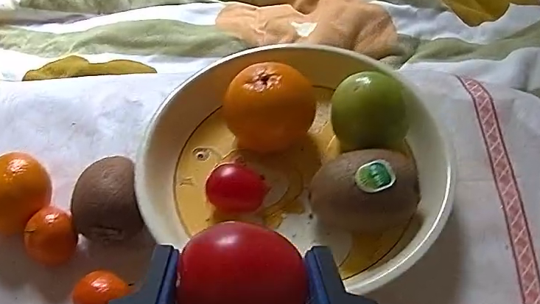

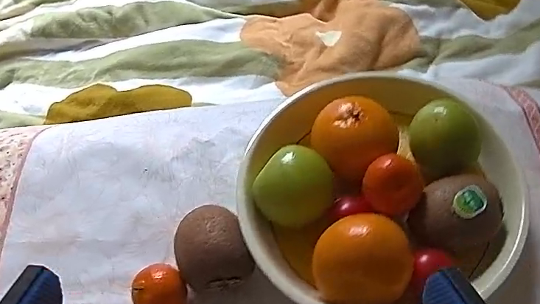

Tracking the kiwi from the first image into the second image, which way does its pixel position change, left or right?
right

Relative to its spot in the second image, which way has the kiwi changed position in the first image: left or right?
left

